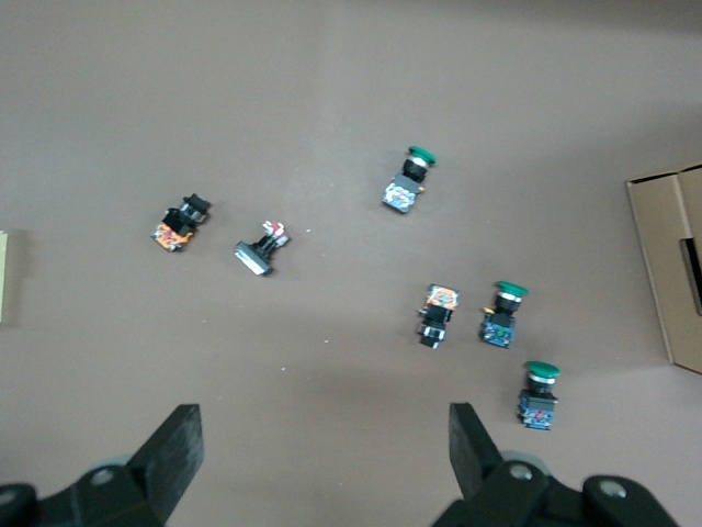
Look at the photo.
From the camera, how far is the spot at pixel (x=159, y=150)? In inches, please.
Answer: 21.7
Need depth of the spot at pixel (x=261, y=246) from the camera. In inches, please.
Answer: 20.9
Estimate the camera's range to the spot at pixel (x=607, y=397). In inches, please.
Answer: 21.3
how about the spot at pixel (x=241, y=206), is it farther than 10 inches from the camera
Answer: Yes.
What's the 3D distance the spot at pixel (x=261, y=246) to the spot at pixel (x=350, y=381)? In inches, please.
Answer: 8.2
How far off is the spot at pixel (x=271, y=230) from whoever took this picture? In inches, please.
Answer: 21.0
